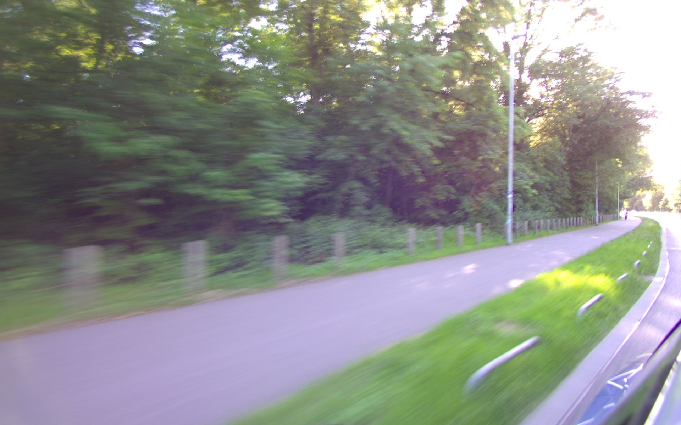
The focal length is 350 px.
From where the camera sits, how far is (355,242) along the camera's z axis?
1033cm

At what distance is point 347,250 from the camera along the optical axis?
31.8 feet

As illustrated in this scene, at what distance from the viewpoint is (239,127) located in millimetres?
8091

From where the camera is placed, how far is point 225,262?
7418 mm

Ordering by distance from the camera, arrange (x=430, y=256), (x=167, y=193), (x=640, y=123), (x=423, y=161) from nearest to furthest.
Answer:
(x=167, y=193)
(x=430, y=256)
(x=423, y=161)
(x=640, y=123)

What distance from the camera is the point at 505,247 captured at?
13878 mm

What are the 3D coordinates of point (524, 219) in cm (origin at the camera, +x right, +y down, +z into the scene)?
(1136, 65, 2121)

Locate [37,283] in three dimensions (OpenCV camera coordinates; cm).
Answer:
(-467, 113, 551)

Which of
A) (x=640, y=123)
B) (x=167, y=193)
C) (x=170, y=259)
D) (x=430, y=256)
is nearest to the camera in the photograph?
(x=170, y=259)

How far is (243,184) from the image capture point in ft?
27.7

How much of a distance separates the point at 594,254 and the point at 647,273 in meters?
1.62

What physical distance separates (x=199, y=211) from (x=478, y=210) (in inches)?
566

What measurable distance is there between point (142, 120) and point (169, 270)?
3184mm

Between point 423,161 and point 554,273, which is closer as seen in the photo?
point 554,273

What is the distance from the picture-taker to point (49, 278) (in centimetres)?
552

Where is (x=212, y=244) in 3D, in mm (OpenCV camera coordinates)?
(-2906, 821, 8331)

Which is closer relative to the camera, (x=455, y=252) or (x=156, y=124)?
(x=156, y=124)

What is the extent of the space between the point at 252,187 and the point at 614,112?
3506 centimetres

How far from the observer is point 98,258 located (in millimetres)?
6759

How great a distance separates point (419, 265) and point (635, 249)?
808 centimetres

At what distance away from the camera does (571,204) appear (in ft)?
116

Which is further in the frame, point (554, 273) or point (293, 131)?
point (293, 131)

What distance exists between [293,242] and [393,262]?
8.85 feet
